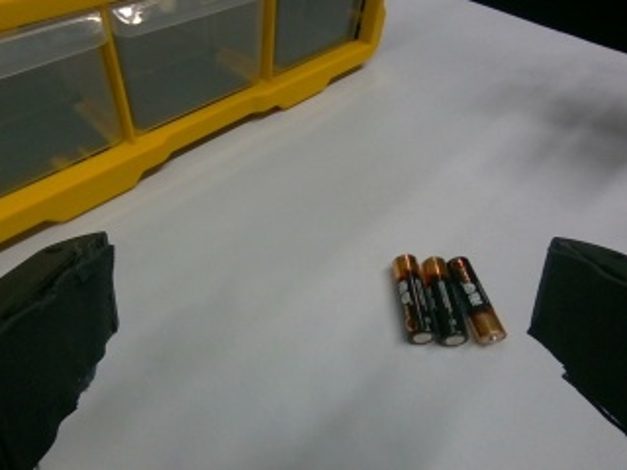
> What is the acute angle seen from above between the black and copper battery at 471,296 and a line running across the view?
78°
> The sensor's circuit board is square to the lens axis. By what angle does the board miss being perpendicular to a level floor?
48°
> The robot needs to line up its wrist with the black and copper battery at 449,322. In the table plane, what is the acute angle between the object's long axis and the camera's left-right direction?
87°
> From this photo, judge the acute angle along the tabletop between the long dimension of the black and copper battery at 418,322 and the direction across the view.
86°
